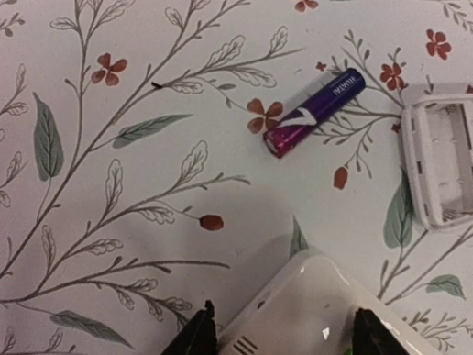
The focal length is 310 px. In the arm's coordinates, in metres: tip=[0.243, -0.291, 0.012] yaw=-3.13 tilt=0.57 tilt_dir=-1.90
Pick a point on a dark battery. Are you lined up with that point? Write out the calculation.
Dark battery: pixel (313, 113)
Spot straight below the gripper: (284, 324)
Offset right in the image ≈ 0.011 m
Offset up in the image ≈ 0.070 m
Image right, in the arm's axes = (cos(yaw), sin(yaw)) = (cos(-3.13), sin(-3.13)) = (-1.000, -0.012)
Image up, in the arm's axes = (-sin(yaw), cos(yaw)) = (0.012, -1.000)
Move = offset right · image right + offset up · image up = 0.011 · (-1.000, -0.012) + 0.070 · (0.012, -1.000) = (-0.010, -0.070) m
Goal = tip + move = (0.243, -0.291) + (-0.010, -0.070) = (0.233, -0.361) m
Distance to move = √((-0.010)² + (-0.070)²) = 0.071 m
Lined up (within 0.02 m)? 0.071 ≥ 0.02, so no
